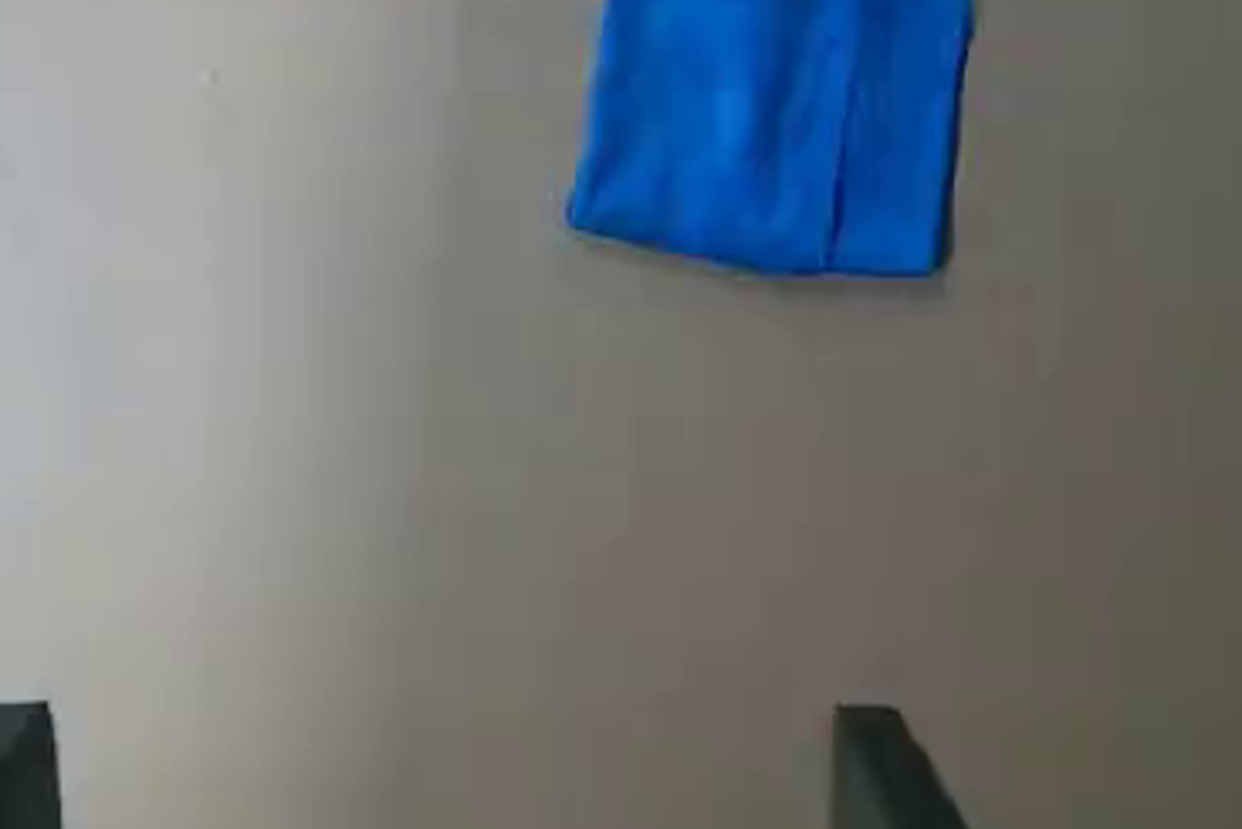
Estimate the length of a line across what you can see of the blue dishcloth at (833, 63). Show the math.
True size ≈ 16.7 cm
Endpoints: (603, 25), (960, 85)
Size in the image = √((960 - 603)² + (85 - 25)²) = 362 px
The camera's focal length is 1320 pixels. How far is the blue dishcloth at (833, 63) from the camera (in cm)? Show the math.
Distance from the camera = focal length · true size / size in the image = 1320 · 16.7 / 362 = 60.9 cm
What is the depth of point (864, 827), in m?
0.121
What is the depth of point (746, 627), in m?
0.633
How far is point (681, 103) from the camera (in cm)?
60.4
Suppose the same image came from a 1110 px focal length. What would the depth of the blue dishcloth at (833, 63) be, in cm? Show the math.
Distance from the camera = focal length · true size / size in the image = 1110 · 16.7 / 362 = 51.2 cm
